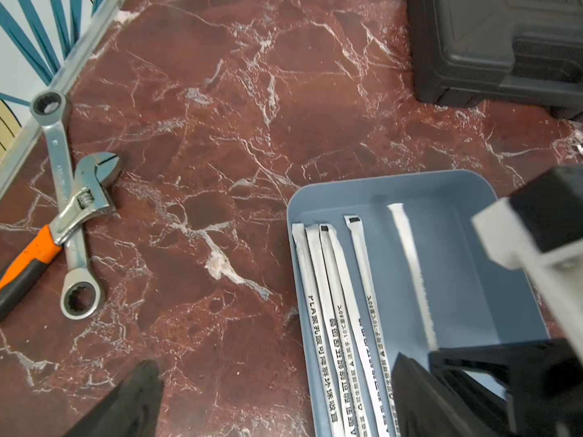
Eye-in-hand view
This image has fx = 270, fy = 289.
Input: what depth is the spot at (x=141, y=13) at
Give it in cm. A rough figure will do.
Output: 34
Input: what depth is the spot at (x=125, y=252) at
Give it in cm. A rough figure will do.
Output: 25
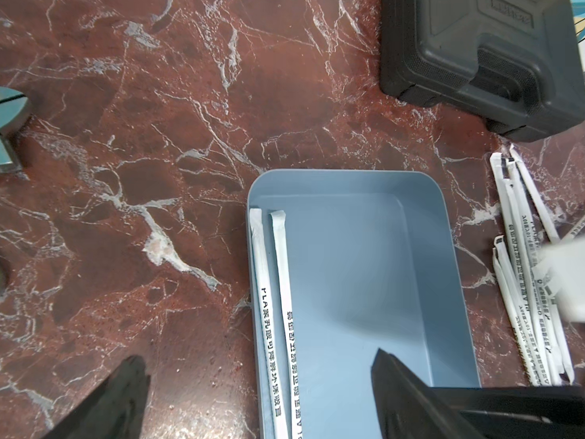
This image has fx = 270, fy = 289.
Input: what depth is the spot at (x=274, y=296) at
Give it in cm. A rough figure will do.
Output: 22
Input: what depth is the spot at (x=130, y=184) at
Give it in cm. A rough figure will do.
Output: 20
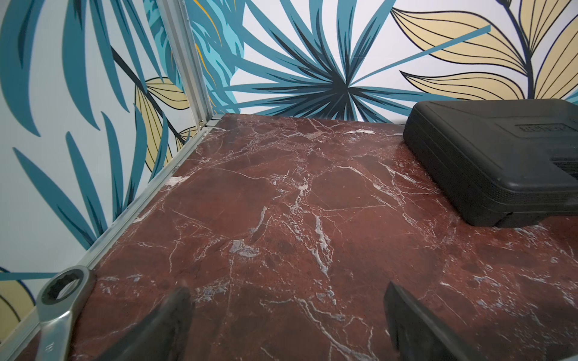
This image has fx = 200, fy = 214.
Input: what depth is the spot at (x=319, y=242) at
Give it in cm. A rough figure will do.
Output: 22
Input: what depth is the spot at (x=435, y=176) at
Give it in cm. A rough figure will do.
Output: 27
